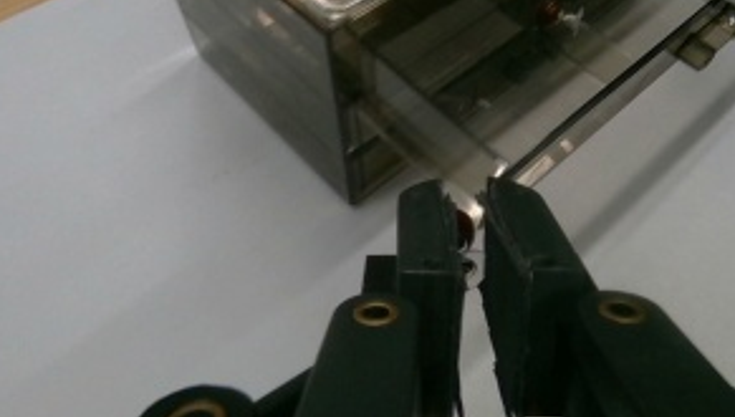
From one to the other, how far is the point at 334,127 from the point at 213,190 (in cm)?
8.6

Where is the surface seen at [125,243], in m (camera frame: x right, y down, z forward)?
(-0.107, 0.015, 0.251)

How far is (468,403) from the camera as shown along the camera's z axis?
20.9cm

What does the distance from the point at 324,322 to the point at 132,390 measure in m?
0.077

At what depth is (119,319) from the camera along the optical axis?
23.3 cm

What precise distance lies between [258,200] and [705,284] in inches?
7.96

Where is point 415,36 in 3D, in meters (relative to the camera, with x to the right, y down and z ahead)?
(0.018, -0.063, 0.198)

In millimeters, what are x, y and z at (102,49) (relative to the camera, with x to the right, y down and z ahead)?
(-147, -89, 313)

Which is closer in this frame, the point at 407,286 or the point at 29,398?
the point at 407,286

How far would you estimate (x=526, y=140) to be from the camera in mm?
270

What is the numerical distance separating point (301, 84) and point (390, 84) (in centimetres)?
4.7

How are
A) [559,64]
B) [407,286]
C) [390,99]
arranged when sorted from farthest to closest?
1. [559,64]
2. [390,99]
3. [407,286]

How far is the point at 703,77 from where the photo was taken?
28.6 centimetres

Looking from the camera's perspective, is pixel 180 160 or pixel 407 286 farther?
pixel 180 160

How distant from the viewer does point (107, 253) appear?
9.79 inches

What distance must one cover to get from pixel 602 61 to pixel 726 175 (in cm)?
8.8

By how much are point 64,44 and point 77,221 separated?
0.121 m

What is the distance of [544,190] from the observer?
0.836 ft

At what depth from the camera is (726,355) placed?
0.696 ft

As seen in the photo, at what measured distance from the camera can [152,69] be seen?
0.996 feet

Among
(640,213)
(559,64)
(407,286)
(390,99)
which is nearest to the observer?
(407,286)

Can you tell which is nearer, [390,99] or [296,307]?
[390,99]

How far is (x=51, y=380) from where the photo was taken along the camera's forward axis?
0.222m
